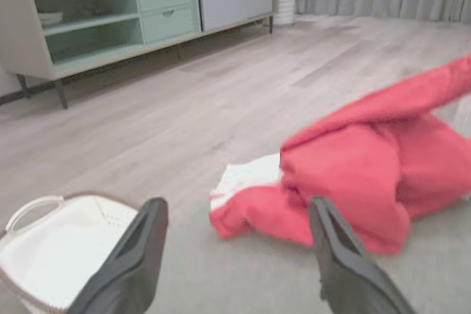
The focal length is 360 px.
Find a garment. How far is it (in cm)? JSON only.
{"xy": [379, 157], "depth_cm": 24.6}
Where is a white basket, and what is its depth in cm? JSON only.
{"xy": [46, 256], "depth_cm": 66.9}
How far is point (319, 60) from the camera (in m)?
2.13
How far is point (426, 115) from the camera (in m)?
0.28
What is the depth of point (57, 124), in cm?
146.9
